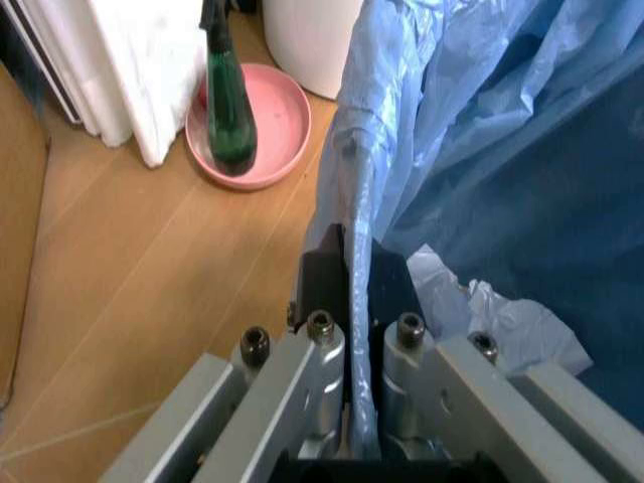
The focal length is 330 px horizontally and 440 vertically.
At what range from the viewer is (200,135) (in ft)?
1.935

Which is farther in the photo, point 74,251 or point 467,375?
point 74,251

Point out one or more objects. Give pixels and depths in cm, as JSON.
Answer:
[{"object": "green bottle", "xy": [229, 112], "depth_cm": 50.4}, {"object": "pink dish", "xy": [276, 126], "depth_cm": 62.6}]

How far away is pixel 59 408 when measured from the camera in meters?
0.416

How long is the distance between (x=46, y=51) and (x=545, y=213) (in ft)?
2.174

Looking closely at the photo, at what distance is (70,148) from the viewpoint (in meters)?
0.582

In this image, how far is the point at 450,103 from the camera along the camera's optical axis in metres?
0.165

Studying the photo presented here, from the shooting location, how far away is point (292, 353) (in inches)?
3.21

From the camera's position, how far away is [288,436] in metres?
0.073

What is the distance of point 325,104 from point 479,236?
490 mm

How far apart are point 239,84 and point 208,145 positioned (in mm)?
129

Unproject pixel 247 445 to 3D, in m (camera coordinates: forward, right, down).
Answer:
(0.062, -0.014, 0.029)

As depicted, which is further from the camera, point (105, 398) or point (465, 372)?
point (105, 398)

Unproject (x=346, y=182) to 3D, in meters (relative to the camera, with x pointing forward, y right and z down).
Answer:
(0.114, 0.009, -0.016)

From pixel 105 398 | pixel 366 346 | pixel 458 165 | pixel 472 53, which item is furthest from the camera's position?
pixel 105 398

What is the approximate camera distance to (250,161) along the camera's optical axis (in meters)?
0.568

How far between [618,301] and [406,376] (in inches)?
8.42

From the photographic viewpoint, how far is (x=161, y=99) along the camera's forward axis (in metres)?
0.541
